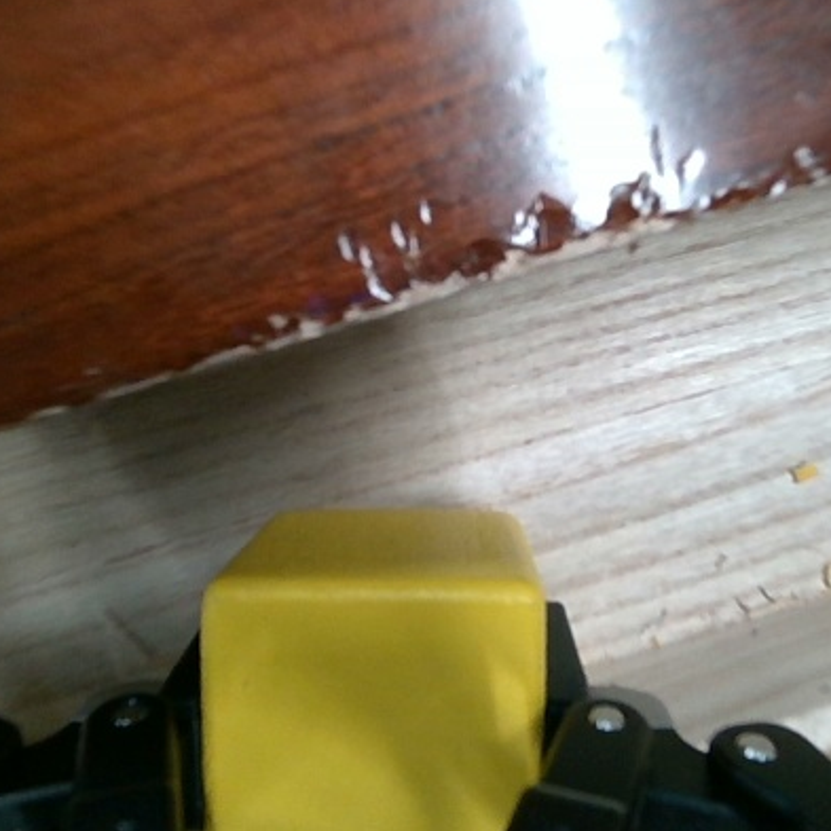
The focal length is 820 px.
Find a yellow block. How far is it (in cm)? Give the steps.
Location: (375, 639)
Opposite edges: (204, 681), (544, 681)
Size in pixels = 544 - 204 = 340 px
Physical size ~ 4.8 cm
Distance = focal length * physical size / size in pixels = 820 * 4.8 / 340 = 11.6 cm
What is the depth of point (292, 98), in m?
0.092
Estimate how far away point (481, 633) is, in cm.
11.4
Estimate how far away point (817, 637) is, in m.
0.177
